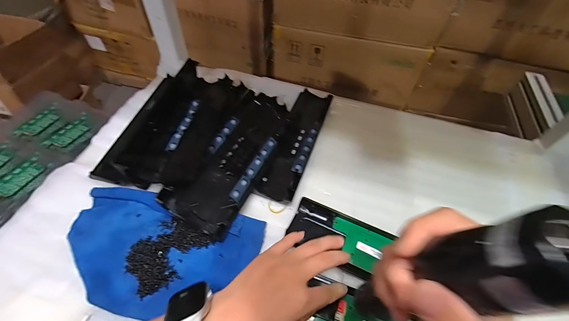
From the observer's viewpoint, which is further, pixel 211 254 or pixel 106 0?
pixel 106 0

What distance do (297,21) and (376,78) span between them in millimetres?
358

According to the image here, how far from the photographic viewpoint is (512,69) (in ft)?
2.93

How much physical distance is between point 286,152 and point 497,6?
807 millimetres

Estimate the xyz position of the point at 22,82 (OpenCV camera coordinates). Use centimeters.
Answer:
(-109.3, -32.4, 113.4)

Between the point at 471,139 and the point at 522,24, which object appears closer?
the point at 471,139

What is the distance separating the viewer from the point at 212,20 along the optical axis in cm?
121.0

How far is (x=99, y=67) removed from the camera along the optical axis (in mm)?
1570

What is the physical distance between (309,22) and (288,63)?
17.6 centimetres

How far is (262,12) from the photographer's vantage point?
112.0 cm

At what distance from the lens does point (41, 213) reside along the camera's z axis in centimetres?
36.0

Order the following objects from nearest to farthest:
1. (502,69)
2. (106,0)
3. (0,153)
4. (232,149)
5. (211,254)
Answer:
1. (211,254)
2. (232,149)
3. (0,153)
4. (502,69)
5. (106,0)

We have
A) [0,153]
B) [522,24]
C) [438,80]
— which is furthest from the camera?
[438,80]

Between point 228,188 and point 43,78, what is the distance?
135.1 cm

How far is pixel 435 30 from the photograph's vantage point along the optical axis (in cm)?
84.9

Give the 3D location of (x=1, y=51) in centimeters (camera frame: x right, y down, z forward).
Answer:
(-116.1, -44.7, 111.4)

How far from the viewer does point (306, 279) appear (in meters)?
0.26

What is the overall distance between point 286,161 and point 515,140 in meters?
0.46

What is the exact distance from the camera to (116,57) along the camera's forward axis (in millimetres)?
1554

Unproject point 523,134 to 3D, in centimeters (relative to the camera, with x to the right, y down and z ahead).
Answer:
(54.6, -5.9, 62.1)

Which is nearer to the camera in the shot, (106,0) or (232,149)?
(232,149)

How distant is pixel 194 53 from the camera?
1.35m

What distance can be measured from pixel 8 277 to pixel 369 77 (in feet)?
3.47
